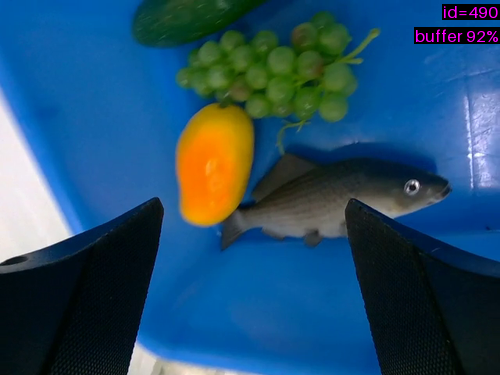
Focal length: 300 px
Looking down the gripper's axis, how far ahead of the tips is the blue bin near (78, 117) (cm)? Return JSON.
{"result_cm": 9.5}
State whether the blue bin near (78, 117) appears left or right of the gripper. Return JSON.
{"result": "left"}
